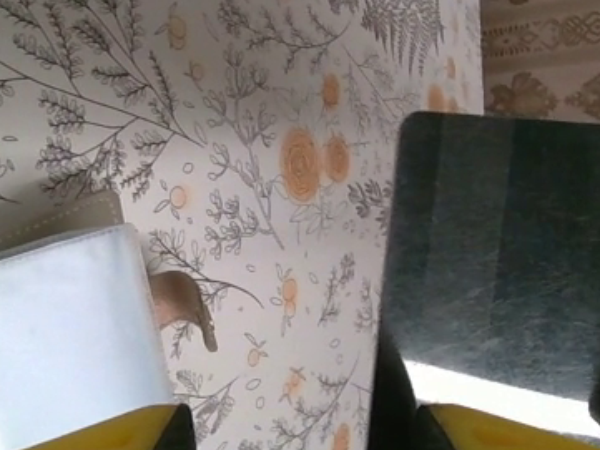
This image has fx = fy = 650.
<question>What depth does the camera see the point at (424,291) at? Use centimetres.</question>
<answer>11.3</answer>
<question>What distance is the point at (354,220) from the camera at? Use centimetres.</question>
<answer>39.6</answer>
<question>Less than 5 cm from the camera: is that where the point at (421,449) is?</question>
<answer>no</answer>
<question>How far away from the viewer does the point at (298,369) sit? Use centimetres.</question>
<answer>33.9</answer>
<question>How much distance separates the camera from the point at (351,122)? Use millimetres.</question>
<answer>392</answer>
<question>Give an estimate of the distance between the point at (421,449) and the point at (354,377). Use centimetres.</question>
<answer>30.7</answer>
